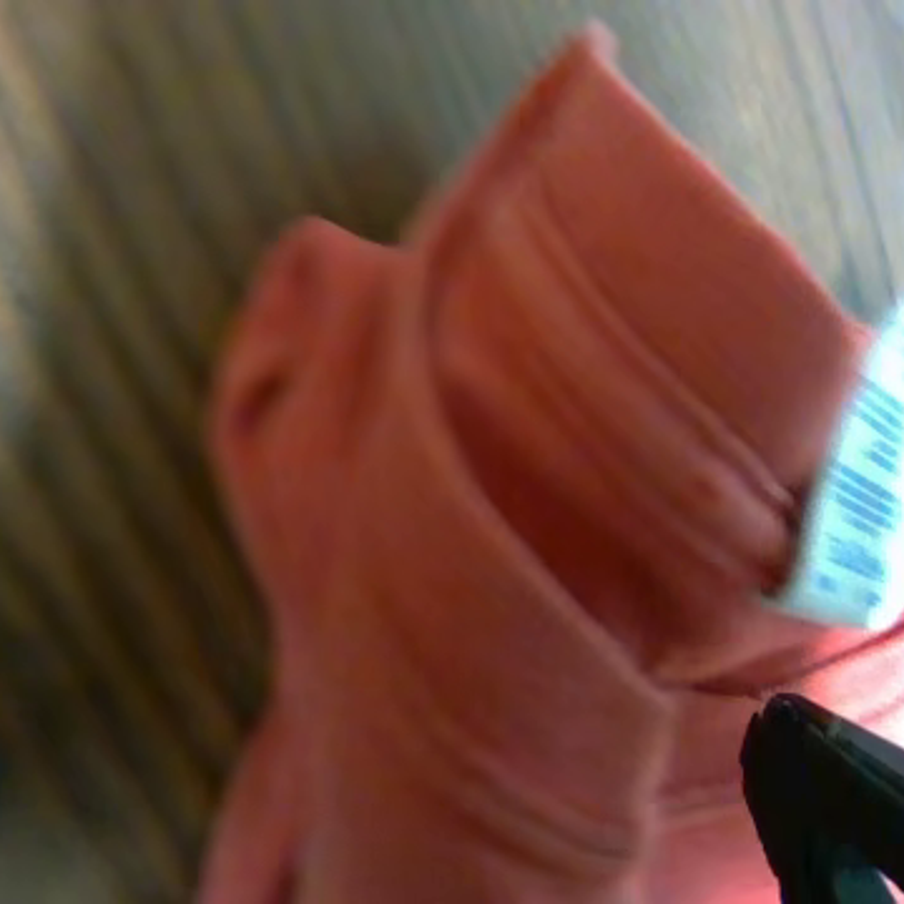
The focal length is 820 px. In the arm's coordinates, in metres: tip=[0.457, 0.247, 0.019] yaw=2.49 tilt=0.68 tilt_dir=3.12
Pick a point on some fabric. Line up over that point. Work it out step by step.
Fabric: pixel (528, 403)
Going straight down, the gripper lands at: (357, 742)
Error right in the picture ~ 0.008 m
Error up in the picture ~ 0.040 m
Picture right, in the arm's axes = (cos(yaw), sin(yaw)) = (cos(2.49), sin(2.49)) = (-0.795, 0.606)
Picture up, in the arm's axes = (-sin(yaw), cos(yaw)) = (-0.606, -0.795)
Move = error right * picture right + error up * picture up = 0.008 * (-0.795, 0.606) + 0.040 * (-0.606, -0.795) = (-0.031, -0.027) m
New position = tip + move = (0.457, 0.247) + (-0.031, -0.027) = (0.426, 0.220) m
Distance to move = sqrt((-0.031)**2 + (-0.027)**2) = 0.041 m
Already lined up (within 0.02 m)? 0.041 >= 0.02, so no
